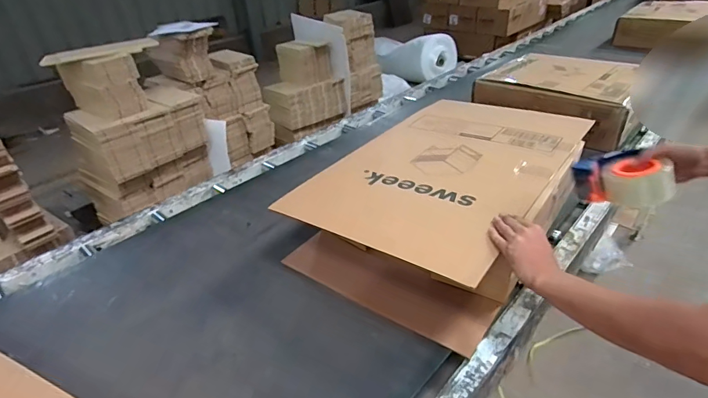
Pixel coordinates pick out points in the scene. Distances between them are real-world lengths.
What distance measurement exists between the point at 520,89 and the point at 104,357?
1.36 metres

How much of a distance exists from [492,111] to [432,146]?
32.6 centimetres

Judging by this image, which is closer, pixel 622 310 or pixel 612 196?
pixel 622 310

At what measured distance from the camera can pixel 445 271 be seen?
2.367 ft

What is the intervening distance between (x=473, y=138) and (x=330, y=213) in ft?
1.47

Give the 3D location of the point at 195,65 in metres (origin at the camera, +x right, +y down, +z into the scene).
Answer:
(-0.818, -0.686, 2.169)

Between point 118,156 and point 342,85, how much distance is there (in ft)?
5.01

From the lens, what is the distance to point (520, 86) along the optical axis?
141.7 centimetres

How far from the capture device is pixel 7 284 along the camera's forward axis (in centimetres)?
100.1

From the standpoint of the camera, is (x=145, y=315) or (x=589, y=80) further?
(x=589, y=80)

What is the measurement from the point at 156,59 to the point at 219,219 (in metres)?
1.41

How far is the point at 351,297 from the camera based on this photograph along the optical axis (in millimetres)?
901

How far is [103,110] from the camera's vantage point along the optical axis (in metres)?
1.74

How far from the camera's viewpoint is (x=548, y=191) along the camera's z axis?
869 mm

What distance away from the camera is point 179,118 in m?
1.95

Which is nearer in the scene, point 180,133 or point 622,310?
point 622,310

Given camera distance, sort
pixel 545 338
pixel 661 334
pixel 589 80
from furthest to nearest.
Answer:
pixel 545 338
pixel 589 80
pixel 661 334

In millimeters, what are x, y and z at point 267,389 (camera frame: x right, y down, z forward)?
(-144, 318, 703)

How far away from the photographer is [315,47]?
264.7 centimetres

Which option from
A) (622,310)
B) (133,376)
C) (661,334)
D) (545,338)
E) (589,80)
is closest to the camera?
(661,334)

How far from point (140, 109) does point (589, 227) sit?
1.75m

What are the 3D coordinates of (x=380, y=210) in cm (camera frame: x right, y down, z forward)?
(5.7, 2.5, 89.0)

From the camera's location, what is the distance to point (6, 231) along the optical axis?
177.0 cm
